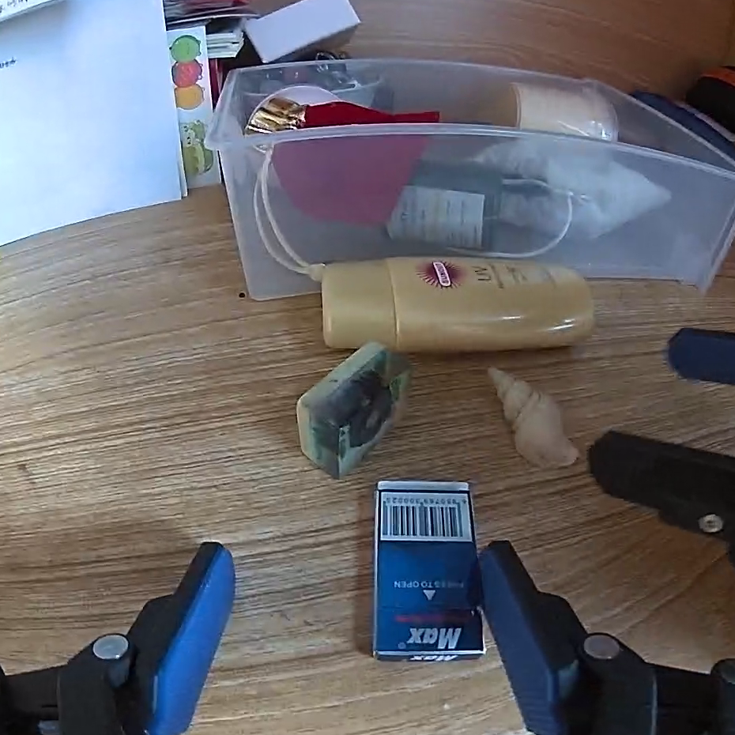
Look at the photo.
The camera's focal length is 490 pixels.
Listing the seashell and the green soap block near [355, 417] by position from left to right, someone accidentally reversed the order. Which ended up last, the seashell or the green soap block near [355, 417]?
The green soap block.
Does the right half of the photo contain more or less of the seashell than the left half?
More.
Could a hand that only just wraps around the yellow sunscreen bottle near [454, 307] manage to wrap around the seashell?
Yes.
